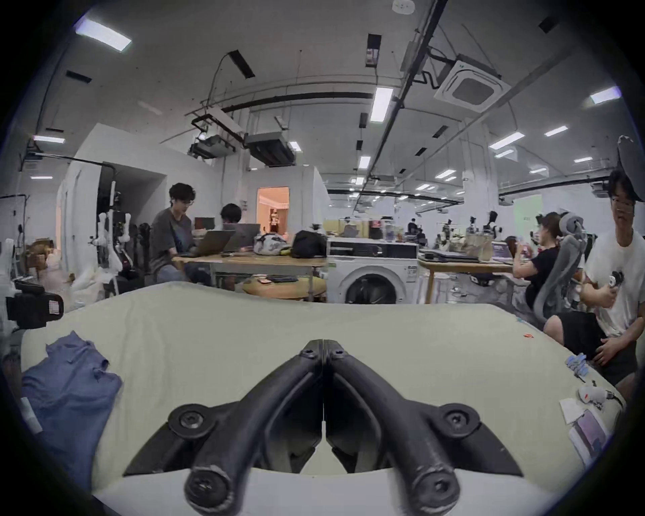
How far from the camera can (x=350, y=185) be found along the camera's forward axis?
26.133 feet

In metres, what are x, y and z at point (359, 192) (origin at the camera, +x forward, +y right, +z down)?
(7.718, 1.582, -2.776)

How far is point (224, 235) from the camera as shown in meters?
1.199

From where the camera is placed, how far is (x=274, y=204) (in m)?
6.378

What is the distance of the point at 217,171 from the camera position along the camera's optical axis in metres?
5.134

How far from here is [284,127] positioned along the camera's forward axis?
6020mm

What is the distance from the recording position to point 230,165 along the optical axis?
5164 millimetres

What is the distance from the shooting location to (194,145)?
4.000 metres

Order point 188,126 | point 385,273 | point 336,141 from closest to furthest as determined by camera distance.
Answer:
point 385,273 < point 188,126 < point 336,141

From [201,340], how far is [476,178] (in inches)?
280.11

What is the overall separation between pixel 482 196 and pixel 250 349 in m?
6.904

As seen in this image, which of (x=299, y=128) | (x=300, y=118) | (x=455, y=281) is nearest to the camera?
(x=455, y=281)

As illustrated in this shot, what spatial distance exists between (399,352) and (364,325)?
20.4 centimetres

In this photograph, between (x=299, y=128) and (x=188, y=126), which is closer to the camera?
(x=188, y=126)

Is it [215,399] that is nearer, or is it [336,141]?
[215,399]

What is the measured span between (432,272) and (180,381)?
136.7cm

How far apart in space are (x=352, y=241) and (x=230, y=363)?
0.950 m

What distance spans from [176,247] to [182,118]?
5.038 meters

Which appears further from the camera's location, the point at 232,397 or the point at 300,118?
the point at 300,118

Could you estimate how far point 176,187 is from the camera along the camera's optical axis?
1183mm

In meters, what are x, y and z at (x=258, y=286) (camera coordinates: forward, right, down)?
(1.574, -0.549, 0.244)

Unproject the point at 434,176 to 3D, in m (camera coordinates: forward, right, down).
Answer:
(6.772, 4.788, -3.507)

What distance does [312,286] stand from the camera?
1.302m
